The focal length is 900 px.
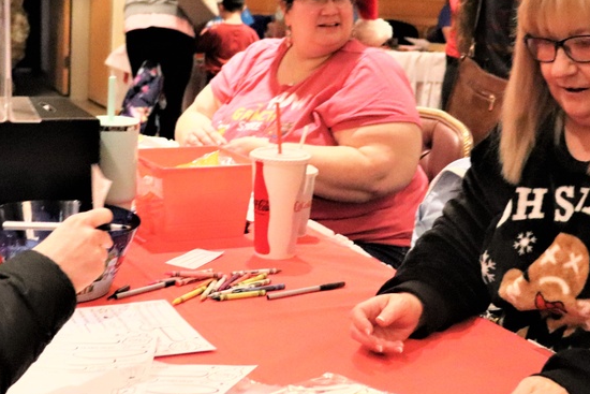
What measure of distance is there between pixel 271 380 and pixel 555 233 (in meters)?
0.53

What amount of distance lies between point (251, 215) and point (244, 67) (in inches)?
27.0

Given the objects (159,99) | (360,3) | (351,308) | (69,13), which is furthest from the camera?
(69,13)

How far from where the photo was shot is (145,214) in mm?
1654

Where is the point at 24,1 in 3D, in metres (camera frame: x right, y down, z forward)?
(-2.97, -2.14, 9.66)

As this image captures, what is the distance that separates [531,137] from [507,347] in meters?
0.37

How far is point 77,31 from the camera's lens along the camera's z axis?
8323 mm

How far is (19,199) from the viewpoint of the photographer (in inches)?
56.8

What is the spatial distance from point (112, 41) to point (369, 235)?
5.56 m

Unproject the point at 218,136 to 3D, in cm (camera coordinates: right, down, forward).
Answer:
(-18, -14, 206)

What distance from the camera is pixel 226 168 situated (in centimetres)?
164

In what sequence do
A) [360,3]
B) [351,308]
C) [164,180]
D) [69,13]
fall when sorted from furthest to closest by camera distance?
[69,13]
[360,3]
[164,180]
[351,308]

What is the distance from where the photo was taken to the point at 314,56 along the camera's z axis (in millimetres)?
2200

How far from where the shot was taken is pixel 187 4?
5265 millimetres

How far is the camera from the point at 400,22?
7.38m

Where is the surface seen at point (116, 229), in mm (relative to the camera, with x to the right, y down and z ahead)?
(-263, 48, 1318)

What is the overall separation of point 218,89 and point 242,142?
494 mm

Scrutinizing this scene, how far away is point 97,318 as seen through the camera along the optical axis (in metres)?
1.24

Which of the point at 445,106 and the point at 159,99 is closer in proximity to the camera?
the point at 445,106

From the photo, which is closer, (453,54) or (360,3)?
(360,3)

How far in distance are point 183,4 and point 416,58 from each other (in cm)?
139

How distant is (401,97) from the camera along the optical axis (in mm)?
2079
